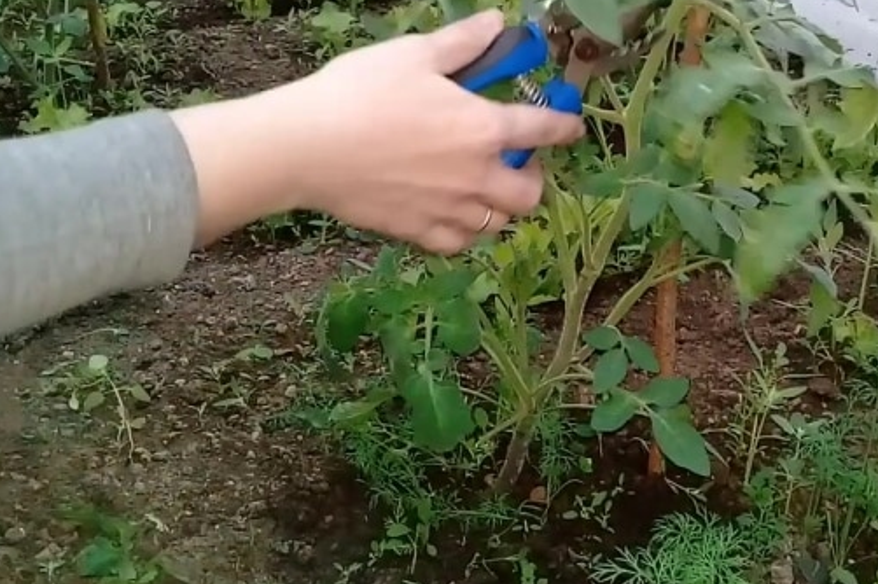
Operator: How much distance lies between the wooden garden stake located at column 675, row 245 and the pruning shears located at column 555, row 49, point to point? (Unit: feet) Answer in a sentence.
Robot: As the crow flies, the wooden garden stake located at column 675, row 245 to the pruning shears located at column 555, row 49 is 0.8 feet.
Operator: With the gripper opened to 0.4 feet, will the pruning shears fit between the fingers?
Robot: yes
